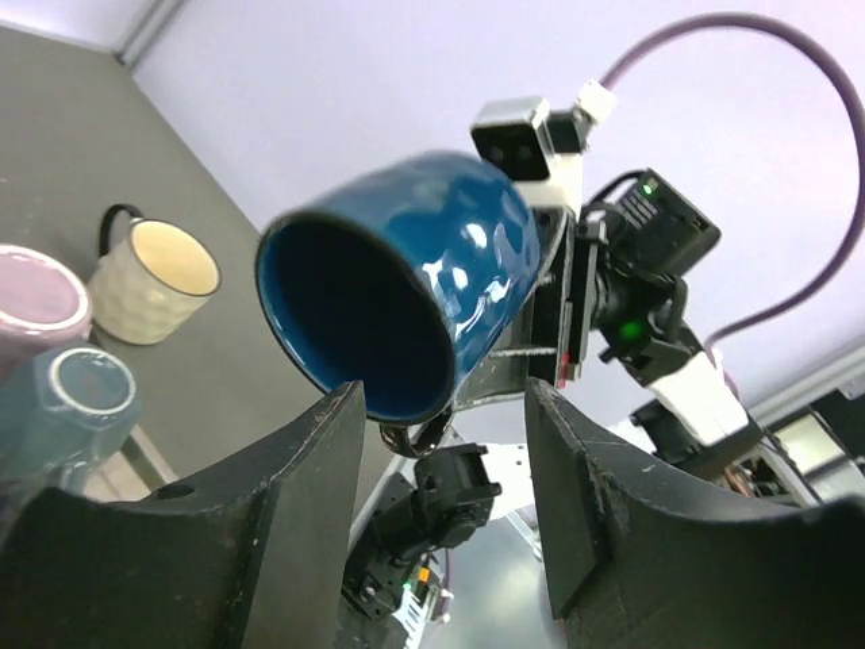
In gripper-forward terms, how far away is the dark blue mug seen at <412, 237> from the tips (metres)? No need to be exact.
About 0.05 m
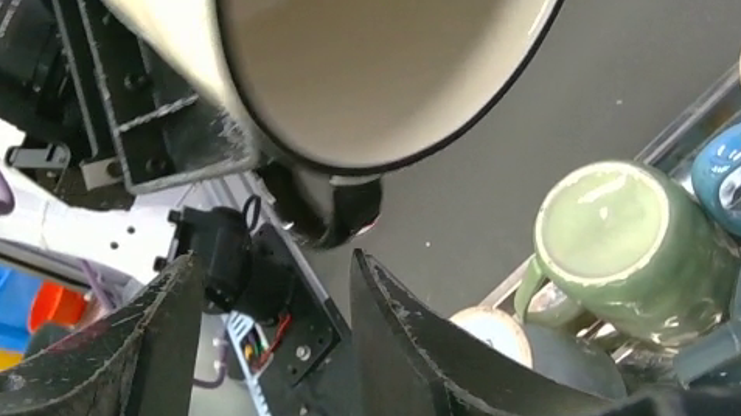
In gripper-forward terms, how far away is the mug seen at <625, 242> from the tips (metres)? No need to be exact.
About 0.10 m
